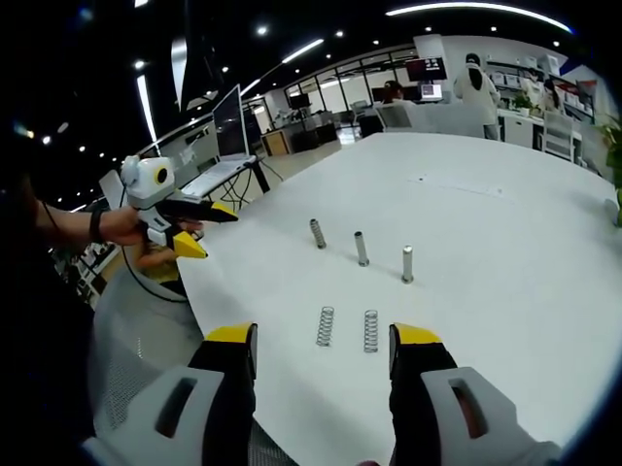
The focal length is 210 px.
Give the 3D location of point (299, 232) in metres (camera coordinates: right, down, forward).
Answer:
(-0.043, -0.010, 0.444)

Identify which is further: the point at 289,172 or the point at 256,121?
the point at 256,121

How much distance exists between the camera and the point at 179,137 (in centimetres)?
431.9

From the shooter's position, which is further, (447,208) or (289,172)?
(289,172)

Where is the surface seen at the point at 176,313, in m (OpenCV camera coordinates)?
(-0.309, 0.164, 0.343)

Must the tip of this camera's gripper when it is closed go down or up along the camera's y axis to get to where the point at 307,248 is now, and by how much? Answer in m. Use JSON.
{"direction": "up", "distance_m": 0.041}

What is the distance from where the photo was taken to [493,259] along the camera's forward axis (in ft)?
0.759

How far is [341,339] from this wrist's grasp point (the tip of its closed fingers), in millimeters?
120

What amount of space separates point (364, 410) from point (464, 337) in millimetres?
135

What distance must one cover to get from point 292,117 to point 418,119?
4.567 m

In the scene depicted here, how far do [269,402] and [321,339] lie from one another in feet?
0.345

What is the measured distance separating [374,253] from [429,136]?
2.790ft

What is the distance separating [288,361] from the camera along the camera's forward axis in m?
0.219

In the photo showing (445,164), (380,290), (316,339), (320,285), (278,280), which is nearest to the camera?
(316,339)

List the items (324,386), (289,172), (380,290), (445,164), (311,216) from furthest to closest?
(289,172) > (445,164) > (311,216) > (380,290) > (324,386)

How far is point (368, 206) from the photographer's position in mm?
450

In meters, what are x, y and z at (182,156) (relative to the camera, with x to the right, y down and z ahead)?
(-3.835, -2.249, 4.495)

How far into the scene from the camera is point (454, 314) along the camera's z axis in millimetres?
199

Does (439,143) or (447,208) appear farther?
(439,143)

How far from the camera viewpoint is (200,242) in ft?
1.891

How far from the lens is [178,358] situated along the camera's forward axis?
0.873 ft

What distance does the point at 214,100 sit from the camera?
4326 millimetres

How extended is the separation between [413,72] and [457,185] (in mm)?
3150

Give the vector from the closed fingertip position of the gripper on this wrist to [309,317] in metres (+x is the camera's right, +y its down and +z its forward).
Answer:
(-0.018, 0.048, 0.140)

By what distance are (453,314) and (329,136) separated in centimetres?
527.8

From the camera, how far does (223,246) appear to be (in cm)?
50.7

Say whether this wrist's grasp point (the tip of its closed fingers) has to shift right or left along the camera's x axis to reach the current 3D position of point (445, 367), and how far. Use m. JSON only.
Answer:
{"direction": "right", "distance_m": 0.043}
